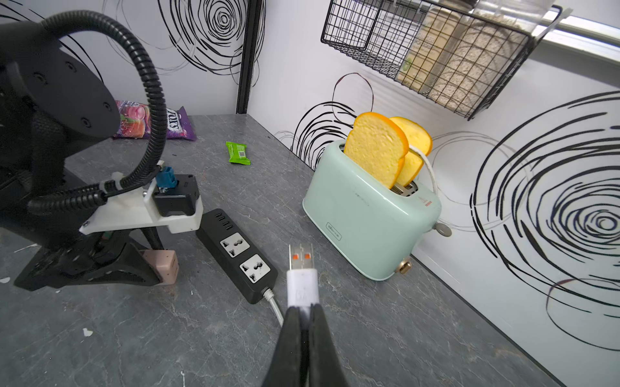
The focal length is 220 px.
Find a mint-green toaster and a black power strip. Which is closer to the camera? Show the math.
Mint-green toaster: at (373, 221), depth ≈ 35.0 cm
Black power strip: at (253, 273), depth ≈ 31.6 cm
Comparison: 31.6 < 35.0
Closer to the camera: black power strip
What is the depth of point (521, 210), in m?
0.388
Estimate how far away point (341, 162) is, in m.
0.378
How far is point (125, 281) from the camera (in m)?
0.239
